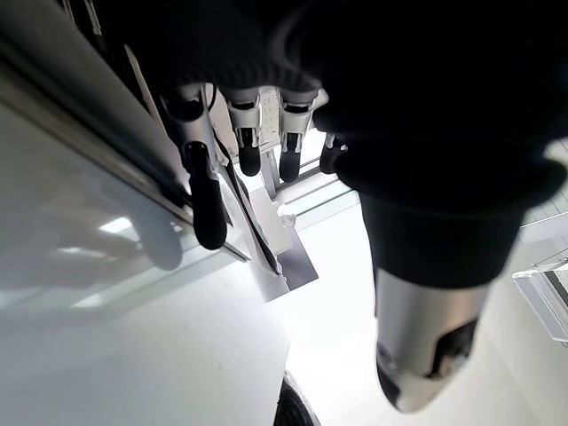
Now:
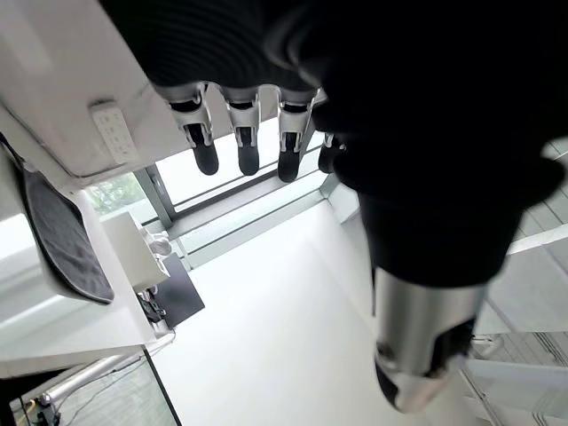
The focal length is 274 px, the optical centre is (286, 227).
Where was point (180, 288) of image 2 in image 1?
[295, 257]
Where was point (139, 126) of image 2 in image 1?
hidden
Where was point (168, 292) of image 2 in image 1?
[283, 259]
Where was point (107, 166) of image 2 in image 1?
hidden
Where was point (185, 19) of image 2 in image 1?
on the gripper
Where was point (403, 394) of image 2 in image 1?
on the gripper
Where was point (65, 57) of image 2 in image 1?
hidden
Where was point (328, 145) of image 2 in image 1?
on the gripper
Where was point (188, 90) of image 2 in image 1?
on the gripper
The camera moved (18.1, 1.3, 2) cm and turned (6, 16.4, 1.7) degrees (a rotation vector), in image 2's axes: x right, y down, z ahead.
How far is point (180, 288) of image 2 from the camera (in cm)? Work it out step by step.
Same point in image 1: (295, 257)
Lens distortion: small
Without the rotation = (295, 257) rotated by (-6, -16.4, -1.7) degrees = (216, 289)
Parallax in x = 216 − 180 = 36 px
Pixels from centre = 216 − 286 = -70 px
Depth = (focal length × move right − pixels from centre × move ahead) / parallax = (274 × 18.1 − (-70) × 2) / 36 = (4959.4 − (-140)) / 36 = 5099.4 / 36 = 141.6 cm
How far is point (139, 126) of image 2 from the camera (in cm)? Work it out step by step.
Same point in image 1: hidden, so can't triangulate
Estimated depth ≈ 81.8 cm
